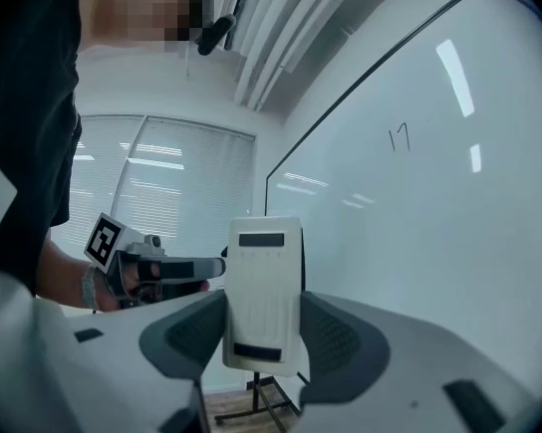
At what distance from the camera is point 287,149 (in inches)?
56.43

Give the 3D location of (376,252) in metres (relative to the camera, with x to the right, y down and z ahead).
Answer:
(0.223, 0.074, 0.281)

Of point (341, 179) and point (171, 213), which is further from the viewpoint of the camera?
point (171, 213)

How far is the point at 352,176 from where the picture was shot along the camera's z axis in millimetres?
364

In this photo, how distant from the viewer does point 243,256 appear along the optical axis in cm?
9.6

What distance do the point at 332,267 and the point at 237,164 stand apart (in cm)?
121.5

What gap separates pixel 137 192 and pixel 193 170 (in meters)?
0.49

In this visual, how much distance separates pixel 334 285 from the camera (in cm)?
37.1

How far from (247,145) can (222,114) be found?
441 millimetres

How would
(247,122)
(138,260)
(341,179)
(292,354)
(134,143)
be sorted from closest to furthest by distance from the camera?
(292,354) → (138,260) → (341,179) → (134,143) → (247,122)

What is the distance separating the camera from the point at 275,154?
149.7cm

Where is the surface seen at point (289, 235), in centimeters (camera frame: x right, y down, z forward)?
(1.2, 1.2, 9.8)

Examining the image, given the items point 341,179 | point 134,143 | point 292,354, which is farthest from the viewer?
point 134,143

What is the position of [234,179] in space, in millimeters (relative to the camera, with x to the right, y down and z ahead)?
(-319, -328, 1288)

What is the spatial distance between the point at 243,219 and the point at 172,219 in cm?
117.8

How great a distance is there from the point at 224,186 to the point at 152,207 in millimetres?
608

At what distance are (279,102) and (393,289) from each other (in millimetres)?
2113

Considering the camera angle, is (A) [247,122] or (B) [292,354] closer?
(B) [292,354]

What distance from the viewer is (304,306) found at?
8.2 centimetres

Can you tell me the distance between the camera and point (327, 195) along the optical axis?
17.56 inches

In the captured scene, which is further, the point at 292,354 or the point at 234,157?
the point at 234,157

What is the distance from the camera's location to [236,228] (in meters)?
0.10

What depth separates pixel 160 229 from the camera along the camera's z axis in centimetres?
97.5
